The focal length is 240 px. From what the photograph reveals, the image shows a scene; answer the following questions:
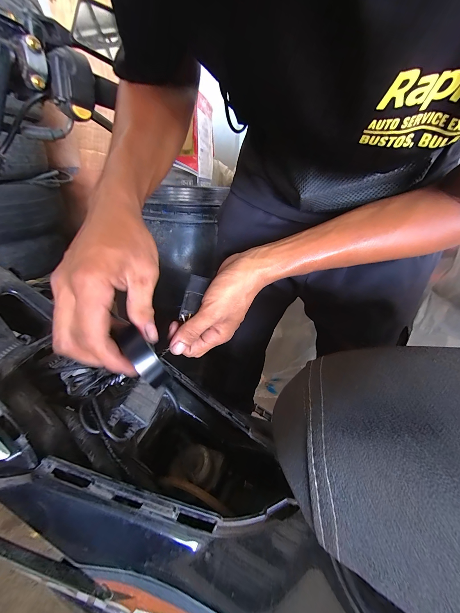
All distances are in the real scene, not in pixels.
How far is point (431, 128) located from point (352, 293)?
23.5cm

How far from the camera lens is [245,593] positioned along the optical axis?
0.167 metres

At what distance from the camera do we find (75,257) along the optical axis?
0.190 metres

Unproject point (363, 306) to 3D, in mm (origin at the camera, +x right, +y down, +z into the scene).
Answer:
(212, 0, 379)

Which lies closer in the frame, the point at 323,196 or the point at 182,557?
the point at 182,557

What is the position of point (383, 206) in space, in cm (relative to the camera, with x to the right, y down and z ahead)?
(18.2, -11.9, 28.4)

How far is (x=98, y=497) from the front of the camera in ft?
0.629

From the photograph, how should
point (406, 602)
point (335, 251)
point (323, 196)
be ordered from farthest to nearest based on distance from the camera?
point (323, 196)
point (335, 251)
point (406, 602)

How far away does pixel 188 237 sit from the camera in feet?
2.169

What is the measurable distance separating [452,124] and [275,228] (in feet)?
0.775

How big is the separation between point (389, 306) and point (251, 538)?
0.342m

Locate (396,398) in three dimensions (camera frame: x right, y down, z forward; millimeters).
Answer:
(88, 49, 126)

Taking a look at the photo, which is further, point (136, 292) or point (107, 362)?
point (136, 292)

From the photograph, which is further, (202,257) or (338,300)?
(202,257)

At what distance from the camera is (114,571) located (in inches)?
7.43

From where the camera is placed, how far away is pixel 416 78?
15.4cm

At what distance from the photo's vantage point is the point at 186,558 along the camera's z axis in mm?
181

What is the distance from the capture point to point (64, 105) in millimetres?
308

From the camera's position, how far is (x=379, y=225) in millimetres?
271

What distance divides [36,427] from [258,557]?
0.220m

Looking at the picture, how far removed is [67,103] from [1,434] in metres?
0.376

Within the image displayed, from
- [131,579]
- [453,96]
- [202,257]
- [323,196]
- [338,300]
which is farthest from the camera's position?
[202,257]

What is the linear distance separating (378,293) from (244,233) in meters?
0.233
